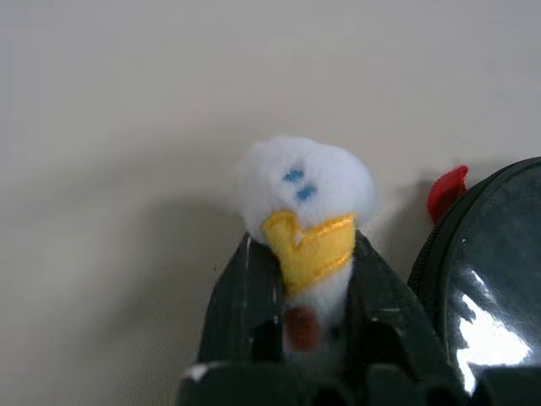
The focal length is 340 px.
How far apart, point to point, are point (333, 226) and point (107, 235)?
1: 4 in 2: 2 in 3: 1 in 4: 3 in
4
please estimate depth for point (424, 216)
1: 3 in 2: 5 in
2
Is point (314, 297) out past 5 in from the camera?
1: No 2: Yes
1
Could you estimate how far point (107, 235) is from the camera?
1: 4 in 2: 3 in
1
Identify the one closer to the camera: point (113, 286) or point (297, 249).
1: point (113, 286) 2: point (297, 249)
2
